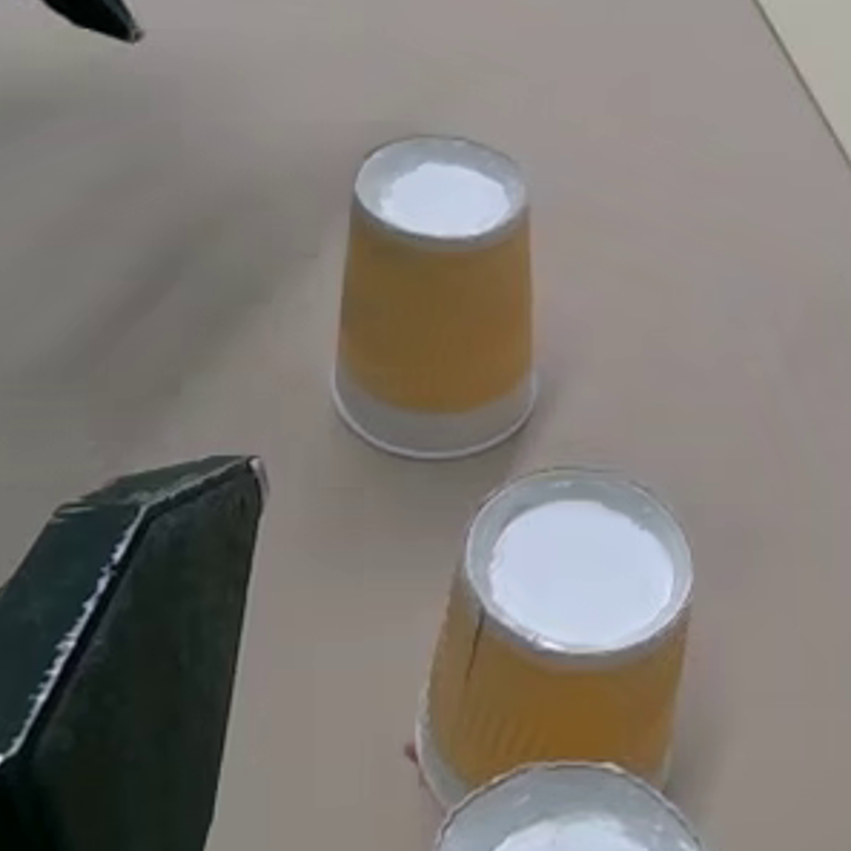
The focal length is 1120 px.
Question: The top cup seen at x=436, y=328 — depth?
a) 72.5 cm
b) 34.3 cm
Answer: b)

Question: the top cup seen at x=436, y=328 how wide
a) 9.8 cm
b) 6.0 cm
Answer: b)

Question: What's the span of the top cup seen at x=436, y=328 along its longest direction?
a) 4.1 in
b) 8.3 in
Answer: a)

